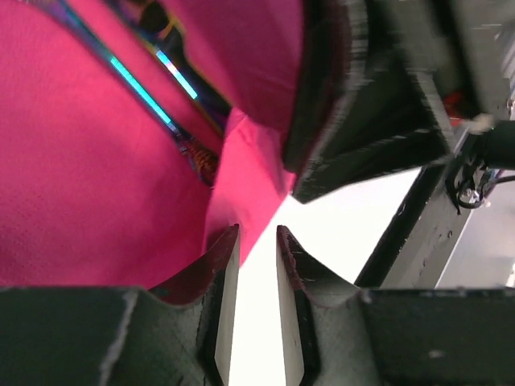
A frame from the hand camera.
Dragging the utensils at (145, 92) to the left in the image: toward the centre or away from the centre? away from the centre
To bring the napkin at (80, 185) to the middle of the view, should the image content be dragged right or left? right
